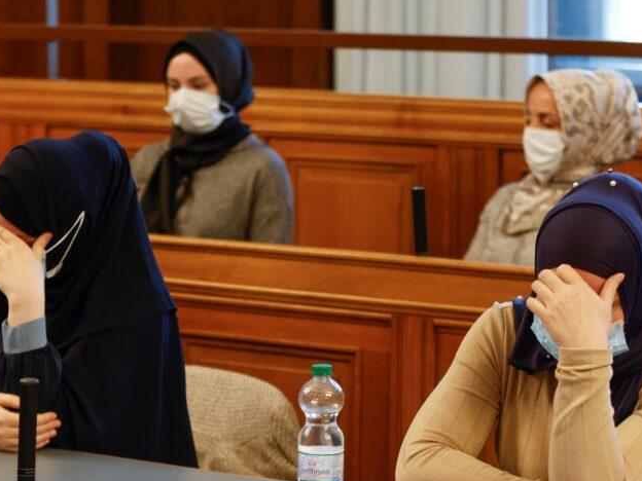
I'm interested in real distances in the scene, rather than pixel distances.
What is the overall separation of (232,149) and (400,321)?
2165 mm

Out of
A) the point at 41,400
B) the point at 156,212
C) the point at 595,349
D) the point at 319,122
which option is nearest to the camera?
the point at 595,349

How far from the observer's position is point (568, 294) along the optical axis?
4.51 m

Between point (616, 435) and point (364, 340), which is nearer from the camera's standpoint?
point (616, 435)

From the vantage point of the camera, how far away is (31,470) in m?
4.45

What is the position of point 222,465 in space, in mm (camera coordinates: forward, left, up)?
(6207, 209, -477)

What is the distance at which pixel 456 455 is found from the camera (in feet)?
15.9

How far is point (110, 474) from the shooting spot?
16.5 feet

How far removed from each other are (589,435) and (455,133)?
6.03 metres

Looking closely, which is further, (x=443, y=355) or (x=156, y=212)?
(x=156, y=212)

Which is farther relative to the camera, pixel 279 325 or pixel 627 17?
pixel 627 17

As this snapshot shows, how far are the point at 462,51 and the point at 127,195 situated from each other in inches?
231

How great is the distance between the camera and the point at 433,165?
34.8ft

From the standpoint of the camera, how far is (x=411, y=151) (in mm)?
10694

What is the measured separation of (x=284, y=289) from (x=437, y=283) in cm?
52

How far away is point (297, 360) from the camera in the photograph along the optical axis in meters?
7.56

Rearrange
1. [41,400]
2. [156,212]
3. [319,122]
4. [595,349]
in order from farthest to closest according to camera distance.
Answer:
[319,122] → [156,212] → [41,400] → [595,349]

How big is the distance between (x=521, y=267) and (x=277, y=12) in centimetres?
694

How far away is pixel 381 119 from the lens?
10739 millimetres

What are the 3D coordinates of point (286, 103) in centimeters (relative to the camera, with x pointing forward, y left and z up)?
(1111, 13, 52)

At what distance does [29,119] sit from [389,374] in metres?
4.85

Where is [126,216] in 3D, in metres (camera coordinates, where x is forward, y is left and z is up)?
(5.72, 0.38, 0.05)

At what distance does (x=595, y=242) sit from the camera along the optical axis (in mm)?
4600
